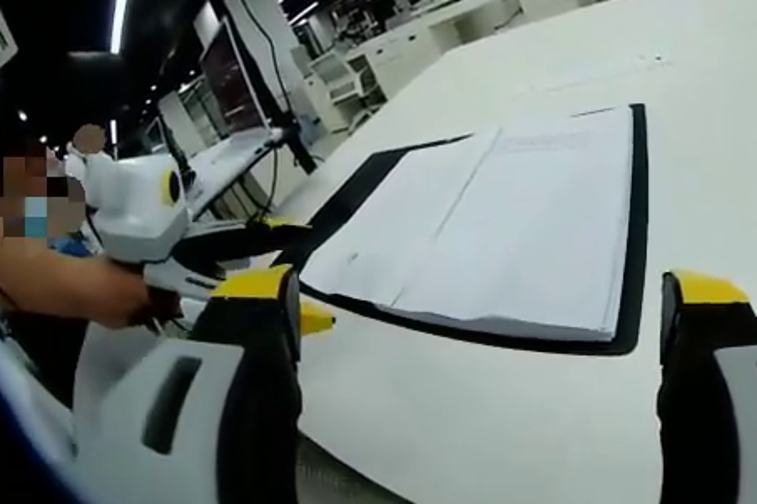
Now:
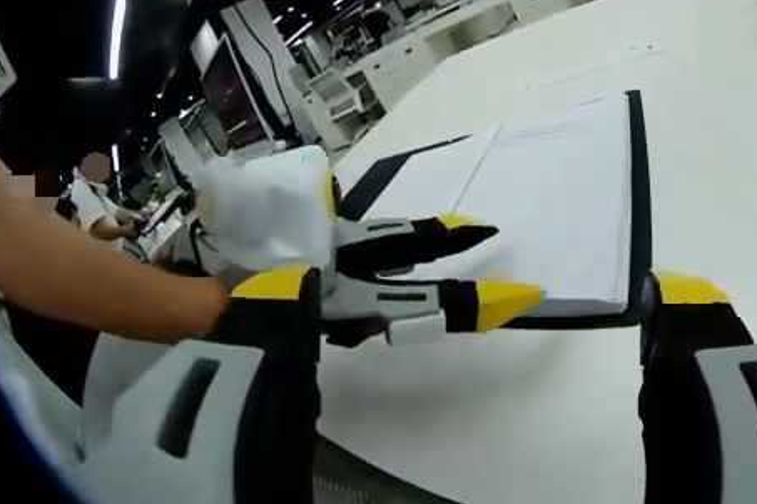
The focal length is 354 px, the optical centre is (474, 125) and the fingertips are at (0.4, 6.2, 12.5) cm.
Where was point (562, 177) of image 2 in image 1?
[560, 190]
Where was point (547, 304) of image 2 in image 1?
[536, 327]
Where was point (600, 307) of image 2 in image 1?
[588, 335]
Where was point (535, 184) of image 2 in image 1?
[533, 195]
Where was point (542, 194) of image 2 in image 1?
[539, 206]
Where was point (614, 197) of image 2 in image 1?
[611, 215]
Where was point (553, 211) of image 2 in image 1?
[550, 225]
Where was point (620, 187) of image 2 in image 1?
[618, 205]
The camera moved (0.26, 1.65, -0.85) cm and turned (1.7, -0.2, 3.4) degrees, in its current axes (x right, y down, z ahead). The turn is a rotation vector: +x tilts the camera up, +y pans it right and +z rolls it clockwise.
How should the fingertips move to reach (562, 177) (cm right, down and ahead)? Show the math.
Same point in image 1: (560, 190)
Lens distortion: small
Without the rotation = (560, 190) rotated by (-1.7, 0.2, -3.4) degrees = (566, 196)
Disparity in y = 196 - 177 = 19 px
Pixels from centre = 196 - 125 = 71 px
Depth = (focal length * move down - pixels from centre * move ahead) / disparity = (354 * 1.65 - 71 * (-0.85)) / 19 = (584.1 - (-60.35)) / 19 = 644.45 / 19 = 33.9 cm
Right of the camera ~ 8.7 cm
Down from the camera ~ 5.2 cm
Offset = (right, down, depth) - fingertips = (8.7, 5.2, 33.9) - (0.4, 6.2, 12.5) = (8.3, -1.0, 21.4) cm
Is that point where the fingertips would close? no
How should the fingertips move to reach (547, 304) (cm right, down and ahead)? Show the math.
Same point in image 1: (536, 327)
Lens distortion: too large to triangulate
Depth ~ 21.2 cm
Right of the camera ~ 4.9 cm
Down from the camera ~ 12.1 cm
Offset = (right, down, depth) - fingertips = (4.9, 12.1, 21.2) - (0.4, 6.2, 12.5) = (4.5, 5.9, 8.7) cm
Is that point where the fingertips would close? no
